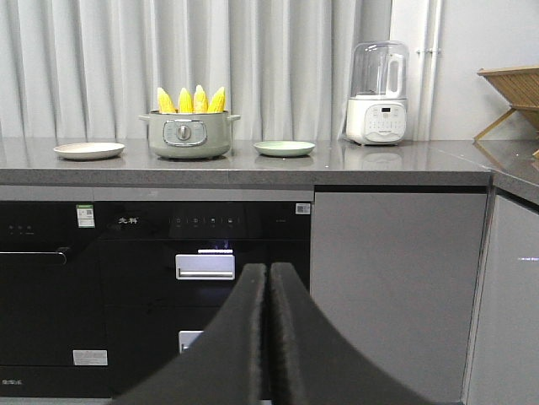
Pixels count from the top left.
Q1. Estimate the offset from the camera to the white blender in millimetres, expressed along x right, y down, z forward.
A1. (385, -338, 1521)

